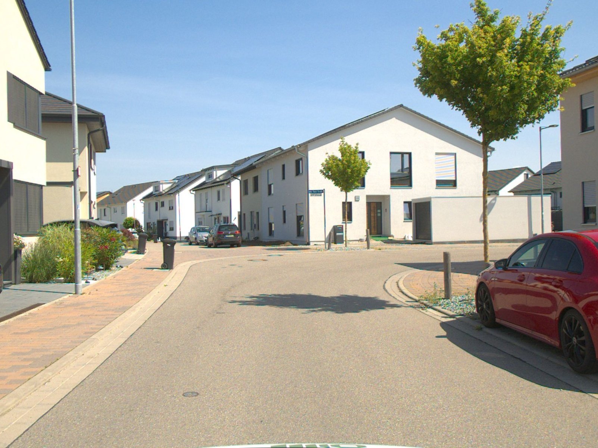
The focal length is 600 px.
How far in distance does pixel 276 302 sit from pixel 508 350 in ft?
17.5

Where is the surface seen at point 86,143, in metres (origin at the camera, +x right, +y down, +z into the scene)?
(-9.74, -3.53, 27.46)

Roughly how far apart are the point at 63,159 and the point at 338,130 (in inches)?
684

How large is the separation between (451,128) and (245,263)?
22.9 meters

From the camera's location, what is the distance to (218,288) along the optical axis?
47.0 feet

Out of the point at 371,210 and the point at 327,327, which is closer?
the point at 327,327

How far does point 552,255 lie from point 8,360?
6.42 m

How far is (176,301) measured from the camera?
12.0m

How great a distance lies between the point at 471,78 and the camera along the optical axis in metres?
11.1

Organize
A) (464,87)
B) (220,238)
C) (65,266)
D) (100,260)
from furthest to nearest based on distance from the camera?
(220,238) > (100,260) > (65,266) > (464,87)

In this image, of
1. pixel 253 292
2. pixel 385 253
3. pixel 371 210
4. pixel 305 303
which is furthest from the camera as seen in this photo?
pixel 371 210

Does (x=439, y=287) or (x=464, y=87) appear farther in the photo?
(x=439, y=287)

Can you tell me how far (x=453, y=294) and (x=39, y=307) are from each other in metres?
7.93

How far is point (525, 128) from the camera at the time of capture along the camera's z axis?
1103 cm

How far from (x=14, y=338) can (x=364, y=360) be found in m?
4.58

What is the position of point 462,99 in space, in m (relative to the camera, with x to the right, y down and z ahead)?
(3.01, -2.18, 11.15)

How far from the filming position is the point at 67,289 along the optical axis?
13576 mm

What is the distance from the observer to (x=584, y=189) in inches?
788

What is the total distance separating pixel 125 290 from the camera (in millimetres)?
13544

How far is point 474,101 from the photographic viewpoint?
11.4 metres

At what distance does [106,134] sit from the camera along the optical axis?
31563 millimetres

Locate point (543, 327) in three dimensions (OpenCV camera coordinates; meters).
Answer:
(2.95, 1.20, 7.33)
